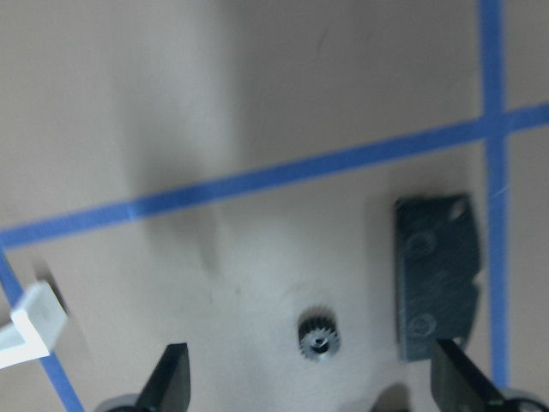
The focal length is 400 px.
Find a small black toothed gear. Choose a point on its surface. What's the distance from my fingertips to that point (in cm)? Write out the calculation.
Where the fingertips would meet: pixel (307, 350), depth ~ 16.0 cm
Small black toothed gear: pixel (319, 338), depth ~ 20.8 cm
Forward = object depth - fingertip depth = 20.8 - 16.0 = 4.8 cm
Right of the fingertips ~ 1.0 cm
Down from the fingertips ~ 1.1 cm
Straight-line distance = sqrt(forward**2 + right**2 + down**2) = sqrt(4.8**2 + 1.0**2 + 1.1**2) = 5.0 cm
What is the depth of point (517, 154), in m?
0.185
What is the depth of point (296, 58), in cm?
16.8
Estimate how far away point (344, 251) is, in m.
0.199
